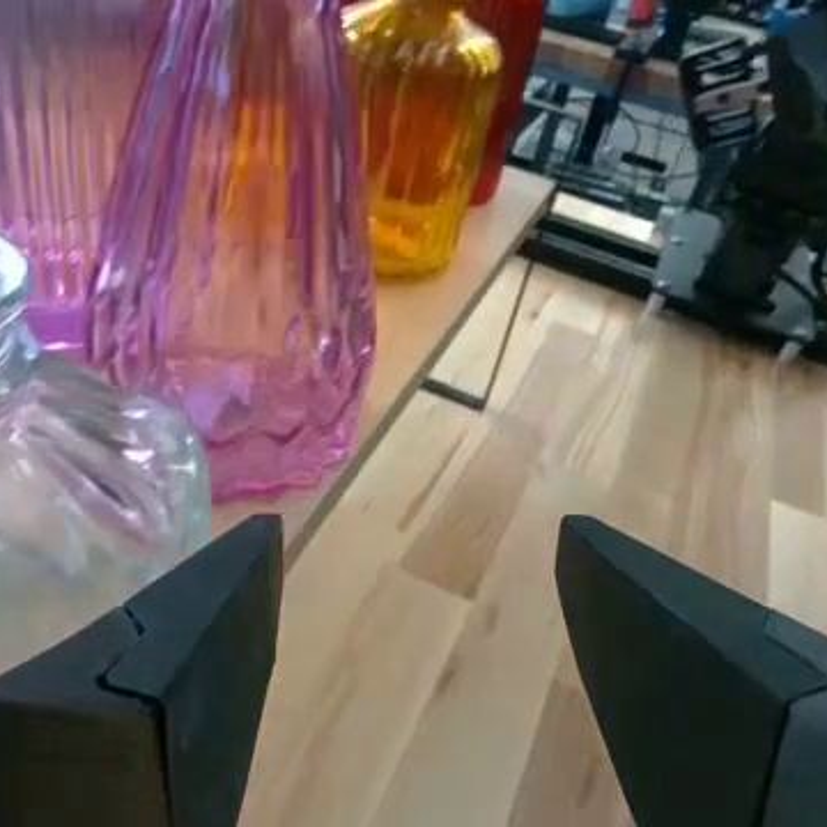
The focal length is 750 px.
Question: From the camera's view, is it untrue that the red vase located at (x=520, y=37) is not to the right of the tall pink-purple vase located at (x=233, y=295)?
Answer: yes

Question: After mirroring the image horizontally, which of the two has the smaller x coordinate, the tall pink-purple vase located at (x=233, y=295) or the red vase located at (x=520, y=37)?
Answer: the red vase

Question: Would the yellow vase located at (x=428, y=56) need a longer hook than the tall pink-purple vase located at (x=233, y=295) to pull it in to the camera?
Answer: yes

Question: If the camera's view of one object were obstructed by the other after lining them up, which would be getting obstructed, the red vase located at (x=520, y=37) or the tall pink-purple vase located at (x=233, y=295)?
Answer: the red vase

